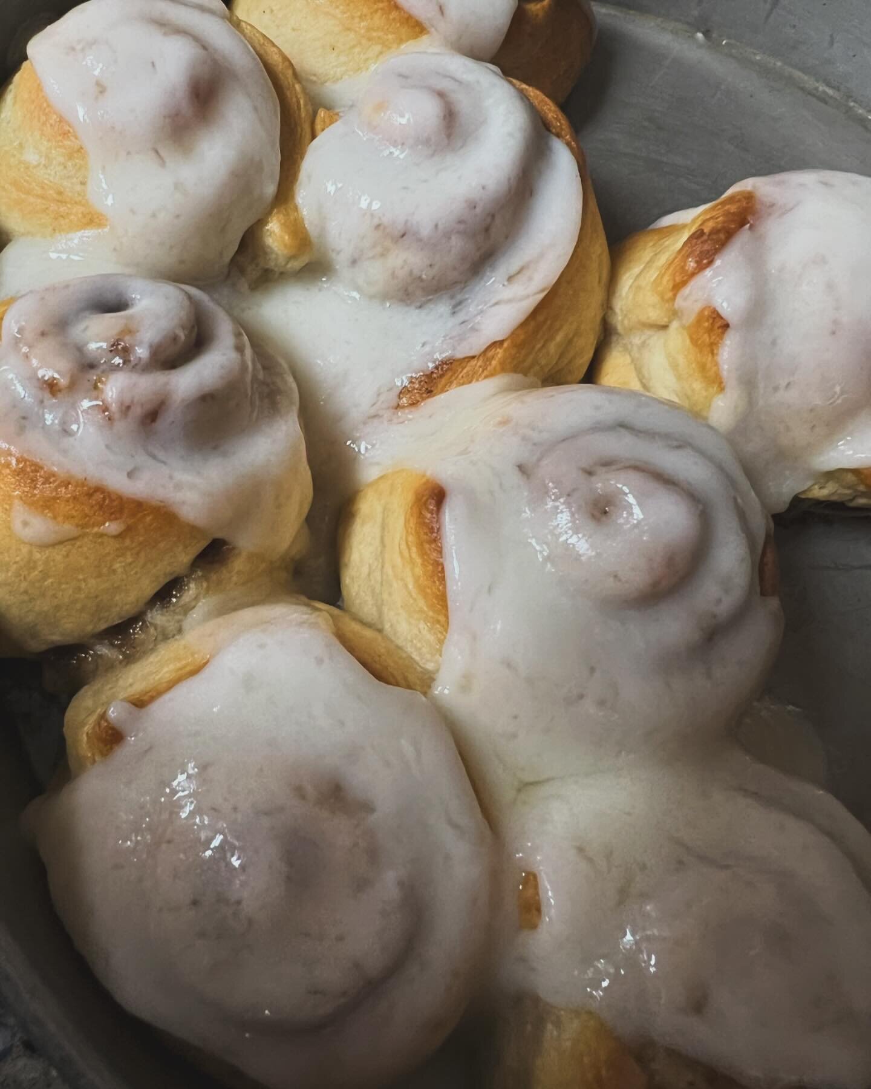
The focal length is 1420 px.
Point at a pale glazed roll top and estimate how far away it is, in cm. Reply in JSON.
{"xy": [567, 573], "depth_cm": 21.9}
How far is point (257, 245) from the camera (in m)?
0.254
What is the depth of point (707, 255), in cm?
25.7
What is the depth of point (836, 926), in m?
0.215
